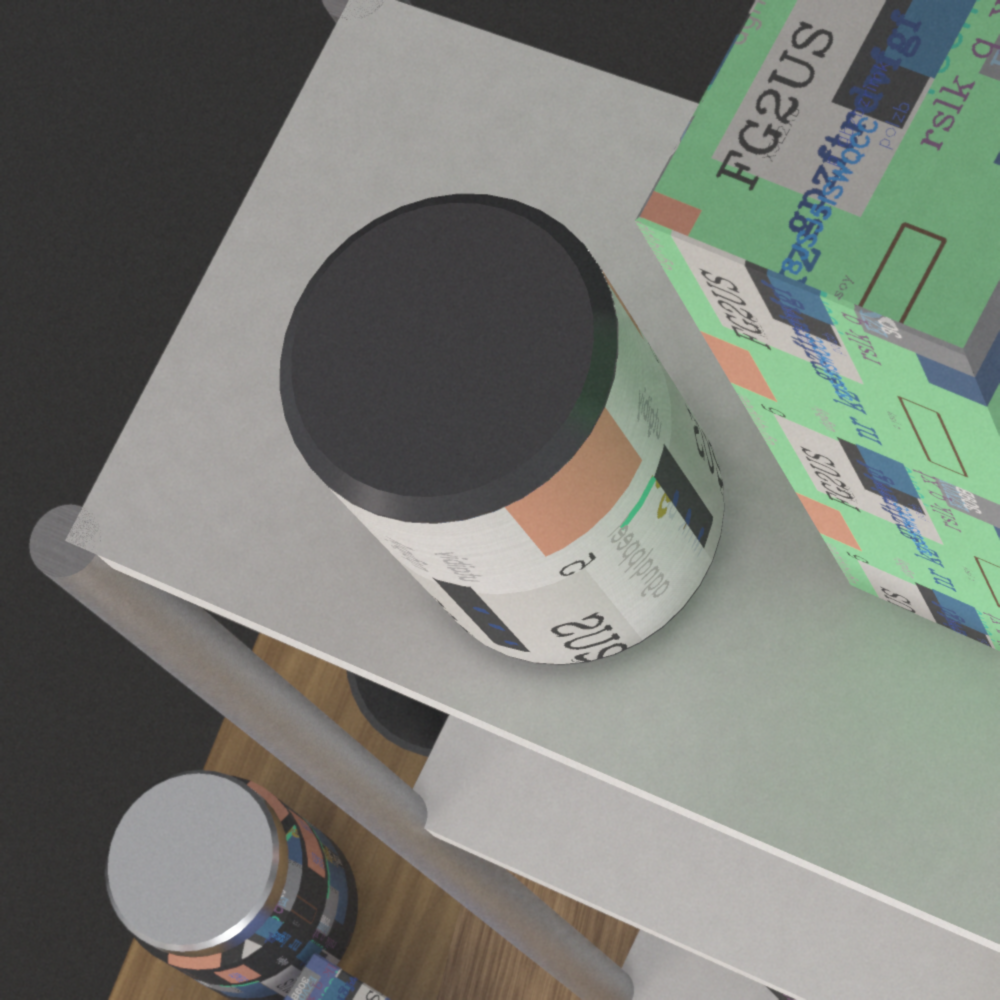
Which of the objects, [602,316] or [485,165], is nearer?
[602,316]

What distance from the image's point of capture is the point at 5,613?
224.8 cm

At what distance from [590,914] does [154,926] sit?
0.579 ft

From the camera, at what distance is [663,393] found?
751mm

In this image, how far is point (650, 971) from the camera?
1348 mm

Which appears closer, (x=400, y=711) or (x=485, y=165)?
(x=485, y=165)

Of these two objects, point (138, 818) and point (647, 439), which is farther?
point (138, 818)

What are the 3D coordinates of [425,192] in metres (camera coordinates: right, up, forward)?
(-0.019, 0.077, 0.859)

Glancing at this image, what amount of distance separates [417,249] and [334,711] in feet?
2.370

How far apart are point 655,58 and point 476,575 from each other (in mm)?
1544

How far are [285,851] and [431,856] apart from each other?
0.719ft

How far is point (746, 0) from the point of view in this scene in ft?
7.374

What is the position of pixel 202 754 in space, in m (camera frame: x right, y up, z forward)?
(-0.187, -0.160, 2.175)

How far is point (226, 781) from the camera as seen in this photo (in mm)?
1333

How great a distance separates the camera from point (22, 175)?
2.358m

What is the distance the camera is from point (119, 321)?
2298 mm

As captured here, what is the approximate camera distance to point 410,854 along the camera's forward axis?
111.0 cm
